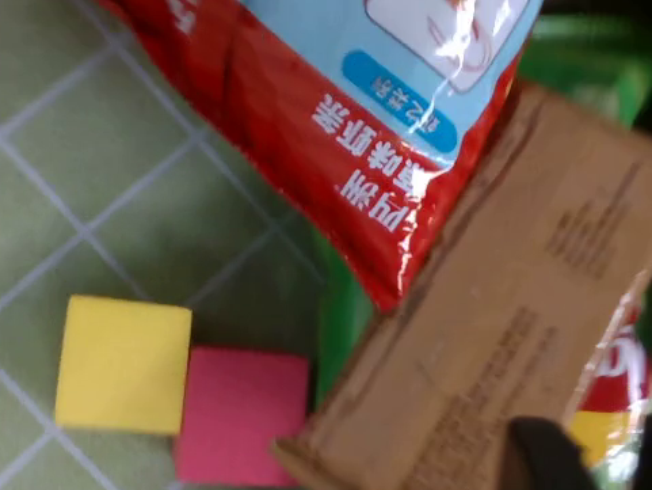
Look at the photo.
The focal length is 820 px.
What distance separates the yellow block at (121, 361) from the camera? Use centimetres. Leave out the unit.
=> 22.7
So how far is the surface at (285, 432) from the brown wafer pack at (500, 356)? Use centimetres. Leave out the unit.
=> 6.9
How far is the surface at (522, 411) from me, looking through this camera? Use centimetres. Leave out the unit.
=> 20.1
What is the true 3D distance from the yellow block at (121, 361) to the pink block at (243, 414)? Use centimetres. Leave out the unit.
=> 3.8
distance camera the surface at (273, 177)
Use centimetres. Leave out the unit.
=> 21.2
